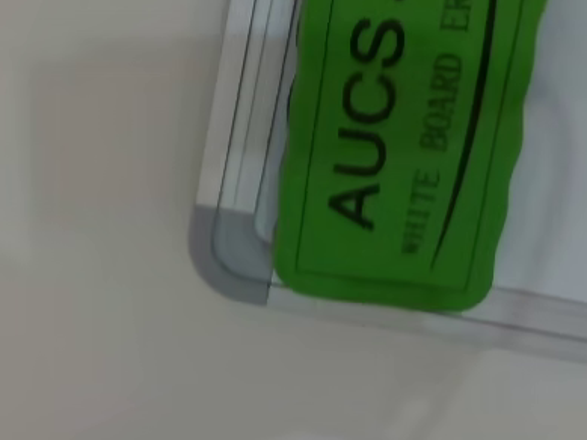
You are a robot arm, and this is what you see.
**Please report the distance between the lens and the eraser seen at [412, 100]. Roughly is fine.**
Roughly 23 cm.

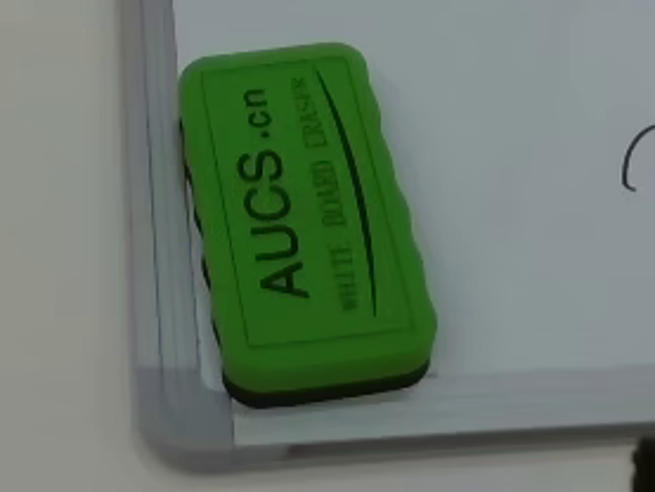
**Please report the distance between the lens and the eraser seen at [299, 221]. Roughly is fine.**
Roughly 40 cm.

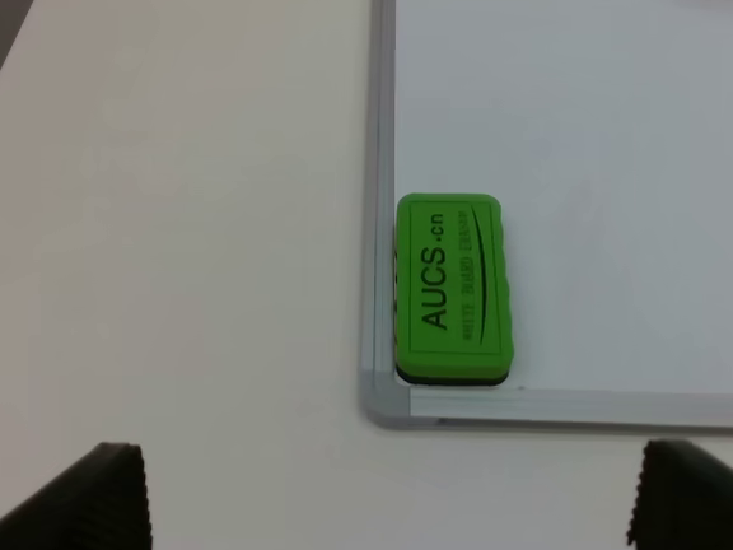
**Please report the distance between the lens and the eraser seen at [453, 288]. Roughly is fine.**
Roughly 40 cm.

